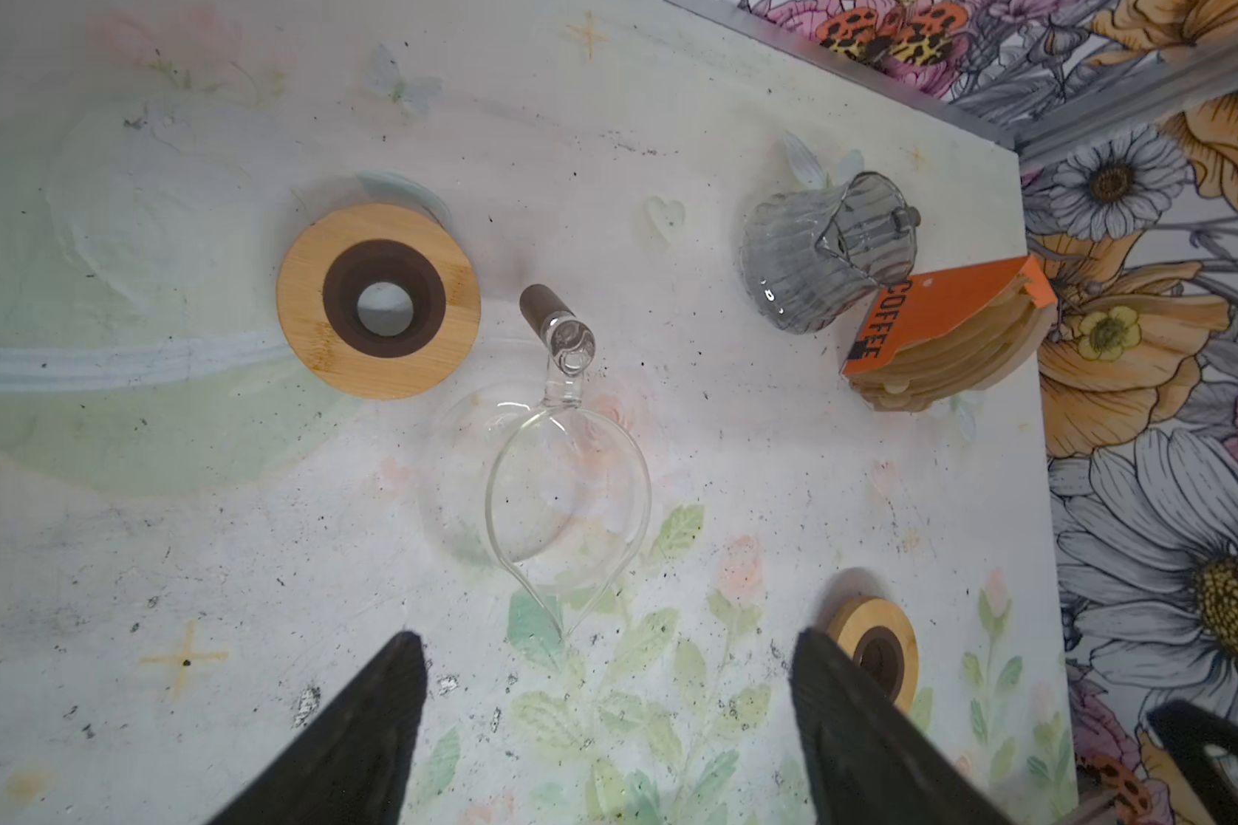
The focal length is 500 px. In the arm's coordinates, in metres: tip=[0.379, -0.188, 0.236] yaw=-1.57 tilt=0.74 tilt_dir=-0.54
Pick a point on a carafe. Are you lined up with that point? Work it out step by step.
Carafe: pixel (558, 504)
Spot straight below the gripper: (447, 527)
Offset right in the picture ≈ 0.069 m
Offset up in the picture ≈ 0.010 m
Picture right, in the arm's axes = (cos(yaw), sin(yaw)) = (cos(-1.57), sin(-1.57)) = (0.001, -1.000)
Picture up, in the arm's axes = (-sin(yaw), cos(yaw)) = (1.000, 0.001)
Move = offset right × picture right + offset up × picture up = 0.069 × (0.001, -1.000) + 0.010 × (1.000, 0.001) = (0.010, -0.069) m
Goal = tip + move = (0.379, -0.188) + (0.010, -0.069) = (0.389, -0.257) m
Distance to move = √(0.010² + (-0.069)²) = 0.070 m
Lined up (within 0.02 m)? 0.070 ≥ 0.02, so no
